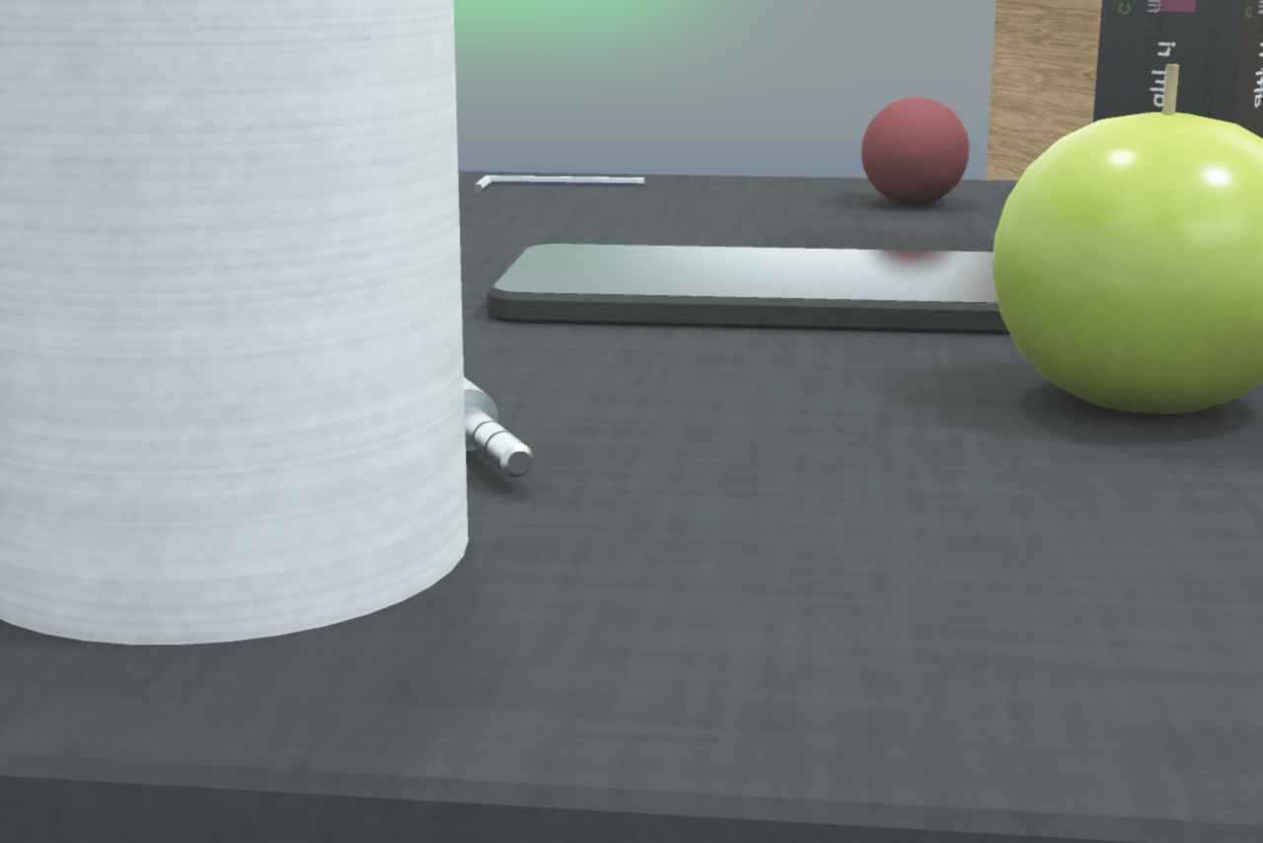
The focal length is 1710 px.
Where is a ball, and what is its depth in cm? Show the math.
Location: (915, 151)
Edges: (861, 151), (968, 151)
Size in pixels = 968 - 861 = 107 px
True size ≈ 3.9 cm
Distance from the camera = focal length · true size / size in pixels = 1710 · 3.9 / 107 = 62.3 cm
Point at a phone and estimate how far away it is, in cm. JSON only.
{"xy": [750, 288], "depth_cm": 45.0}
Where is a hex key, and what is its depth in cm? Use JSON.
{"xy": [557, 181], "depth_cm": 68.8}
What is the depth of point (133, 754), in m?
0.21
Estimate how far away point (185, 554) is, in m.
0.24
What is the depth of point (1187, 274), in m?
0.33
